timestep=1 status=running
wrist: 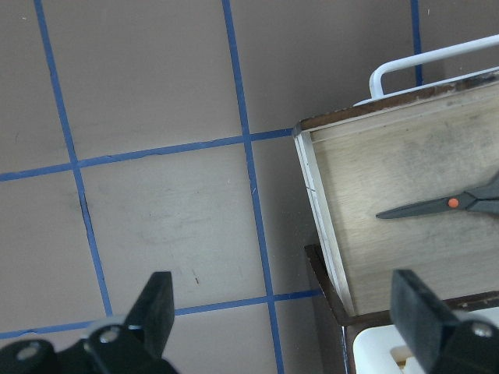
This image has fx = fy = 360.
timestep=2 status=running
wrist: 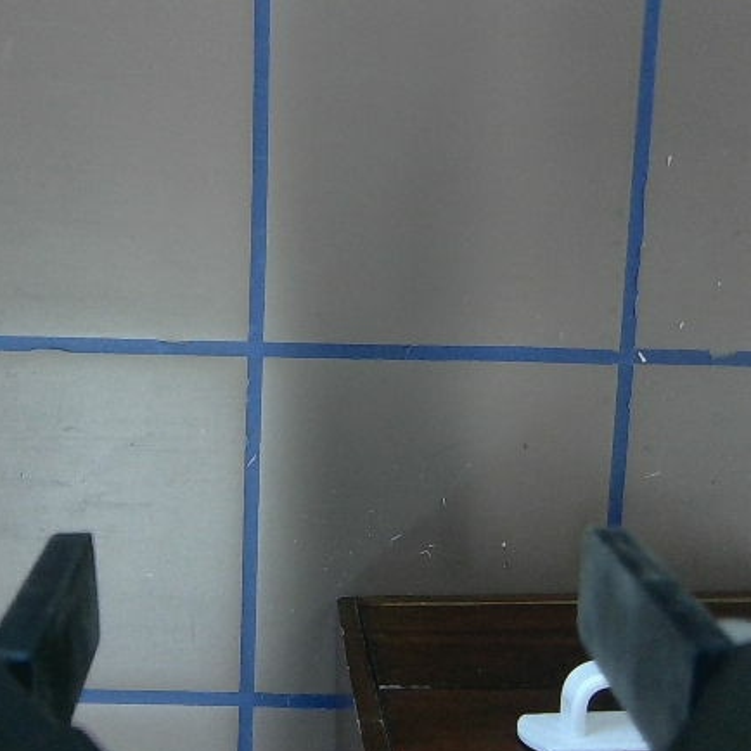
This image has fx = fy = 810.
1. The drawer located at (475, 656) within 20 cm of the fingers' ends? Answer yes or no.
No
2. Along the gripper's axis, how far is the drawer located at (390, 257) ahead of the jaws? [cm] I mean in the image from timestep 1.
22.5
